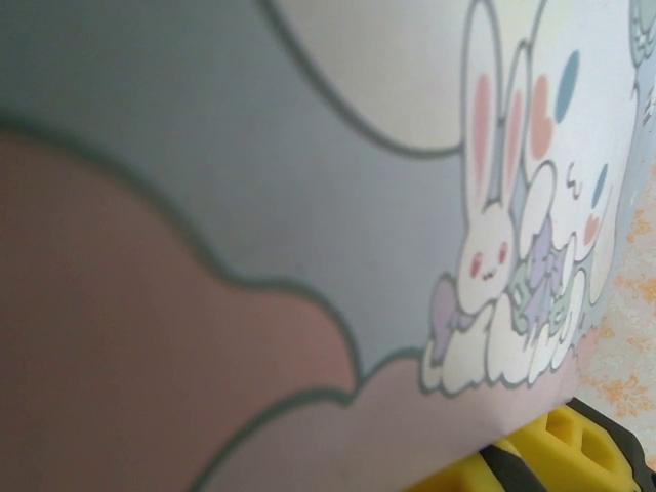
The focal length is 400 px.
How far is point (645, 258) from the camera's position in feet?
1.631

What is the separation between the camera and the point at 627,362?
0.511 meters

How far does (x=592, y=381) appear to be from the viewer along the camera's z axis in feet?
1.751

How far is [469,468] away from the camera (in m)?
0.056

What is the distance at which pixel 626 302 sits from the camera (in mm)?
510

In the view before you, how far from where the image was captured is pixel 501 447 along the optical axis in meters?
0.062
